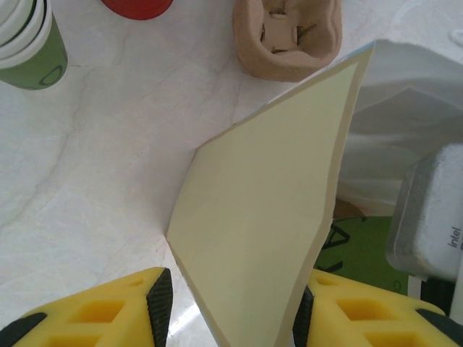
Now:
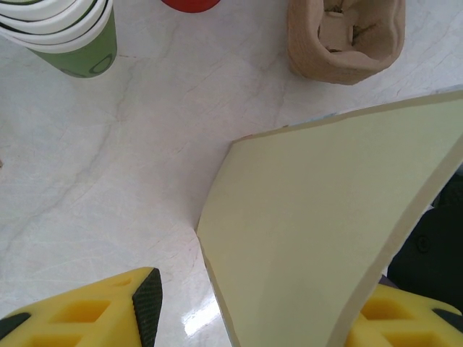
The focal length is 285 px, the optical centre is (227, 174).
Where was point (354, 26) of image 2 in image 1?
[298, 26]
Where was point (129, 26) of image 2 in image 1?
[80, 36]
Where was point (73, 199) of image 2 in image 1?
[34, 210]
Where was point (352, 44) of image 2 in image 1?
[297, 44]
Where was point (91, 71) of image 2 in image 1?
[41, 83]
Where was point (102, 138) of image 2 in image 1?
[60, 148]
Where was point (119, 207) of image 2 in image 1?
[82, 215]
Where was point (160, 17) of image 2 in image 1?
[111, 26]
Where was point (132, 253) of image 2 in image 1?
[99, 259]
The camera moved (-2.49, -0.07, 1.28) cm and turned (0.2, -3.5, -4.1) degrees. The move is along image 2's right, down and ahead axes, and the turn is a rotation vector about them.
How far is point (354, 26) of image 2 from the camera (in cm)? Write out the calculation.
Same point in image 1: (298, 26)
Lens distortion: small
Corrected for the turn = (298, 26) rotated by (-0.2, 3.5, 4.1) degrees = (327, 31)
Disparity in x = 327 − 354 = -27 px
Pixels from centre = 327 − 227 = 100 px
Depth = (focal length × move right − pixels from centre × move ahead) / disparity = (285 × (-2.49) − 100 × 1.28) / (-27) = (-709.65 − 128) / (-27) = -837.65 / (-27) = 31.0 cm
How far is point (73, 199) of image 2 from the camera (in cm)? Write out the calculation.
Same point in image 1: (34, 210)
Lens distortion: small
Corrected for the turn = (34, 210) rotated by (-0.2, 3.5, 4.1) degrees = (56, 197)
Disparity in x = 56 − 73 = -17 px
Pixels from centre = 56 − 227 = -171 px
Depth = (focal length × move right − pixels from centre × move ahead) / disparity = (285 × (-2.49) − (-171) × 1.28) / (-17) = (-709.65 − (-218.88)) / (-17) = -490.77 / (-17) = 28.9 cm
